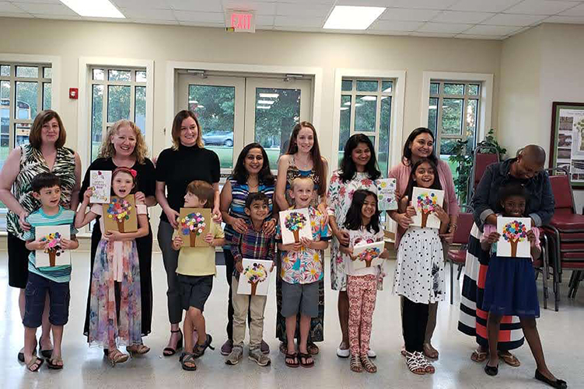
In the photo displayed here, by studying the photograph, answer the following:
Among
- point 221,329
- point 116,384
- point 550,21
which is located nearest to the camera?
point 116,384

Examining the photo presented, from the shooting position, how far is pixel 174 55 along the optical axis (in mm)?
6434

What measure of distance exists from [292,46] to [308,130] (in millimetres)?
3681

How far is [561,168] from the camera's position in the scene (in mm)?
5617

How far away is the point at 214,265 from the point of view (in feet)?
10.2

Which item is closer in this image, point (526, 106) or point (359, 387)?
point (359, 387)

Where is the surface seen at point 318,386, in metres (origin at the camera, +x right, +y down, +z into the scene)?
(0.15, 1.07, 2.90)

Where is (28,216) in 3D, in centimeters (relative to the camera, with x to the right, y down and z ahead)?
(-147, 12, 289)

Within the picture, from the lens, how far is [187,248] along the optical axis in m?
3.05

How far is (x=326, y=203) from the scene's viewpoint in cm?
324

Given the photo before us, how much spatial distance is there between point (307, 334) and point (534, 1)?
13.2 ft

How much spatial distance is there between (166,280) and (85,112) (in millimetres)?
2539

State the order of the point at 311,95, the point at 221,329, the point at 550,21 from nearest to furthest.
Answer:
1. the point at 221,329
2. the point at 550,21
3. the point at 311,95

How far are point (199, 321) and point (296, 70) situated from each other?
4.20m

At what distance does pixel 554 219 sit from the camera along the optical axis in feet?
16.3

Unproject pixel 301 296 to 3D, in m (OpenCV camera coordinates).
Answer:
(0.06, 0.61, 3.10)

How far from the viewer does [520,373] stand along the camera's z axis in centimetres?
317

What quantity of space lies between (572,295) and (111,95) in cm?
575

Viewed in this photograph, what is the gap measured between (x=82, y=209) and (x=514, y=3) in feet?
14.7

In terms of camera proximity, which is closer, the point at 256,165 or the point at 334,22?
the point at 256,165

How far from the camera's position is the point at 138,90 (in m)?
6.61

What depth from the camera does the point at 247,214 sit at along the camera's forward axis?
3.11 metres

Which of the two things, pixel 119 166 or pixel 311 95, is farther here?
pixel 311 95
